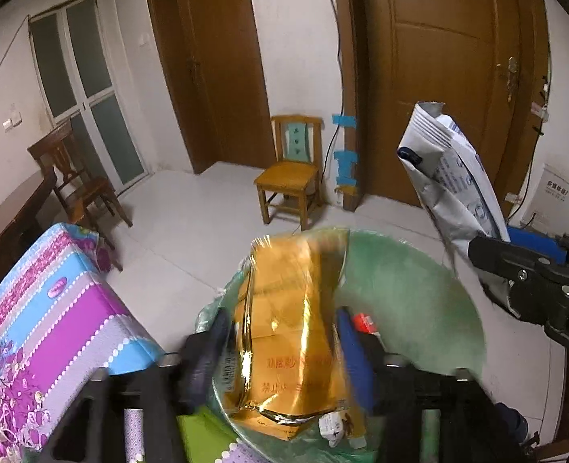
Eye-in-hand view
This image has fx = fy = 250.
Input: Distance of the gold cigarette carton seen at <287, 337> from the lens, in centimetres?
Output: 8.8 cm
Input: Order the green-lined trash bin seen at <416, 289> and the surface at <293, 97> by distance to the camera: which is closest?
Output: the green-lined trash bin seen at <416, 289>
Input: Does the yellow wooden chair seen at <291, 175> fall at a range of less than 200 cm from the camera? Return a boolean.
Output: true
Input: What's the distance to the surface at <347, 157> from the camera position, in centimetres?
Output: 129.1 cm
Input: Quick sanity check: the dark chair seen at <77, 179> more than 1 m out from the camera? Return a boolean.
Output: true
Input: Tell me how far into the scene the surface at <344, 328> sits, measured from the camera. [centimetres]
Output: 9.2 cm
